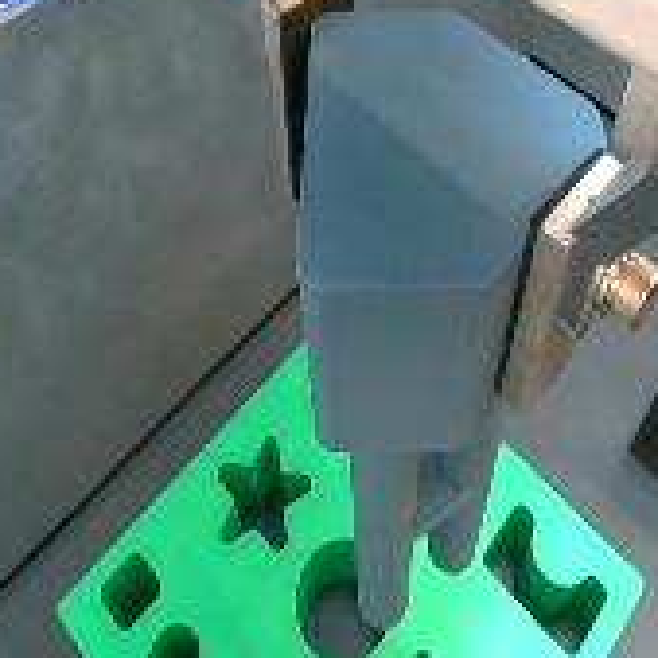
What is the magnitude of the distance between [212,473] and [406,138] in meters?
0.266

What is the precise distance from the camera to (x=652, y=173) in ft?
0.329

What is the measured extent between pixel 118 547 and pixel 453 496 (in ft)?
0.729

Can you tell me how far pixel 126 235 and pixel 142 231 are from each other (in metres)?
0.012

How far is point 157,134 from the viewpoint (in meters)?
0.385

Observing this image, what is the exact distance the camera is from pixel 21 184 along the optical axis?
0.326m

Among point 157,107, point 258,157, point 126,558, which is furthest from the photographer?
point 258,157

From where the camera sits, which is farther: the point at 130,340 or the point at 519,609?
the point at 130,340

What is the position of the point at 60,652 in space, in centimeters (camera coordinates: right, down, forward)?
(-16.3, 14.8, 37.2)

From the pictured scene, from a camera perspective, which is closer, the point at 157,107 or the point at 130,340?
the point at 157,107

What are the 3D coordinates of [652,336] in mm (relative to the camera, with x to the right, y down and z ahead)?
(252, 4, 458)

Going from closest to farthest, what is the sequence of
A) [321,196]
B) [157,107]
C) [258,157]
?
[321,196] < [157,107] < [258,157]

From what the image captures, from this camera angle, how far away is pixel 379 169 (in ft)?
0.429

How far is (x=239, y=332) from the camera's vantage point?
1.535 feet

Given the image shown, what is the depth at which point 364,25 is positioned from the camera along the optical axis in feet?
0.517

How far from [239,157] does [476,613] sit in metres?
0.273

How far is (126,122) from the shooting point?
14.40 inches

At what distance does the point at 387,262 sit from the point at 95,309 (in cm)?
30.3

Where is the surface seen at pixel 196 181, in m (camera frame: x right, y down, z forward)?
(-0.086, -0.073, 0.414)

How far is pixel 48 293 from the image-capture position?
35.5 centimetres

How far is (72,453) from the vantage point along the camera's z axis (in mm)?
399

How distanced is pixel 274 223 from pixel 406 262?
35.5 cm
